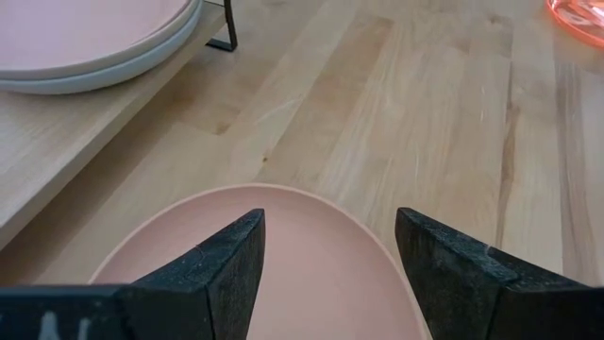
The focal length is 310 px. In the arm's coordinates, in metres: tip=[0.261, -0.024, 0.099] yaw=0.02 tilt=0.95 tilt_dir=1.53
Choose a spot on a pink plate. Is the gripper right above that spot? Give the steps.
Pink plate: pixel (334, 293)
Spot straight below the gripper: (307, 295)
Offset right in the image ≈ 0.018 m
Offset up in the image ≈ 0.002 m
Image right, in the arm's axes = (cos(yaw), sin(yaw)) = (cos(0.02), sin(0.02)) = (1.000, 0.020)
Image up, in the arm's axes = (-sin(yaw), cos(yaw)) = (-0.020, 1.000)
Move = offset right × image right + offset up × image up = 0.018 × (1.000, 0.020) + 0.002 × (-0.020, 1.000) = (0.018, 0.002) m
Goal = tip + move = (0.261, -0.024) + (0.018, 0.002) = (0.279, -0.022) m
Distance to move = √(0.018² + 0.002²) = 0.018 m
Lined up (within 0.02 m)? 0.018 < 0.02, so yes
